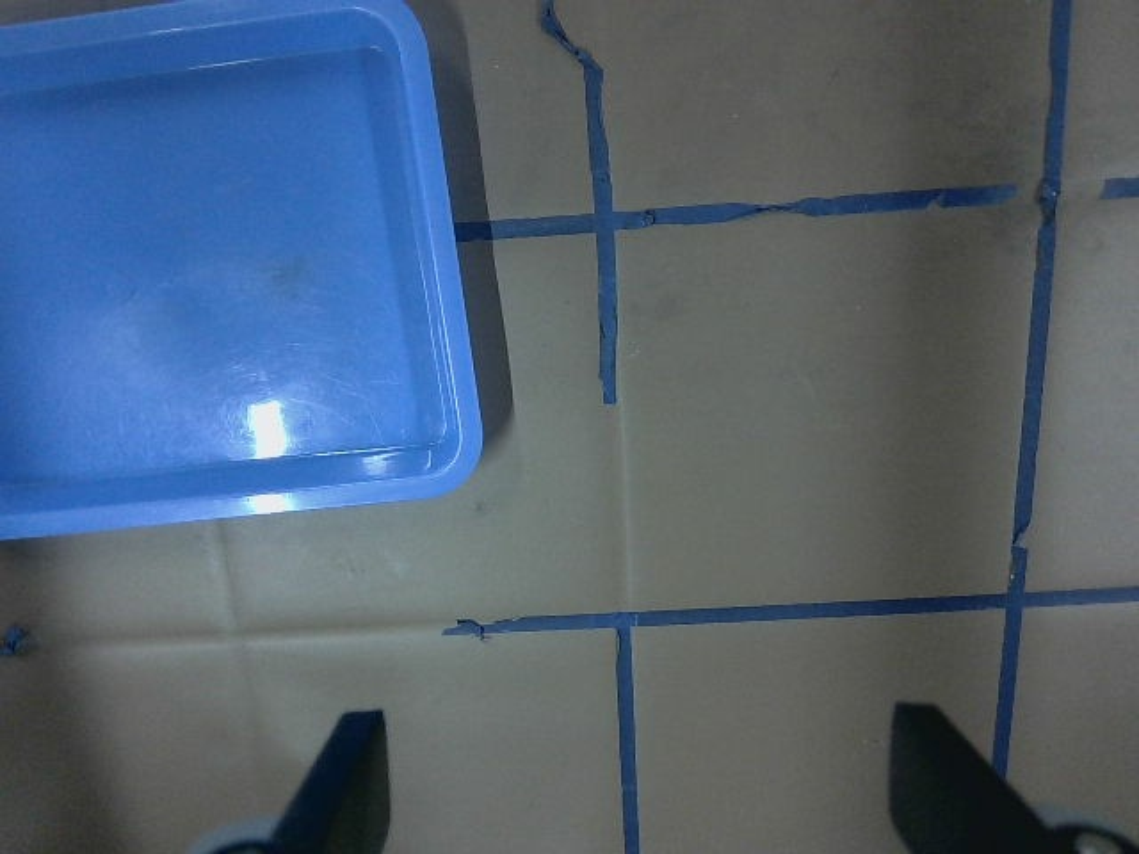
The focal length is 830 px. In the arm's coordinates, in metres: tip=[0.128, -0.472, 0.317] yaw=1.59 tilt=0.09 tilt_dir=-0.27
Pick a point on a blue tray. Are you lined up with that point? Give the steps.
Blue tray: pixel (235, 338)
Spot straight below the gripper: (609, 415)
Offset right in the picture ≈ -0.212 m
Offset up in the picture ≈ 0.049 m
Picture right, in the arm's axes = (cos(yaw), sin(yaw)) = (cos(1.59), sin(1.59)) = (-0.019, 1.000)
Picture up, in the arm's axes = (-sin(yaw), cos(yaw)) = (-1.000, -0.019)
Move = offset right × picture right + offset up × picture up = -0.212 × (-0.019, 1.000) + 0.049 × (-1.000, -0.019) = (-0.045, -0.213) m
Goal = tip + move = (0.128, -0.472) + (-0.045, -0.213) = (0.083, -0.685) m
Length of the move = √((-0.045)² + (-0.213)²) = 0.218 m
Lined up (within 0.02 m)? 0.218 ≥ 0.02, so no
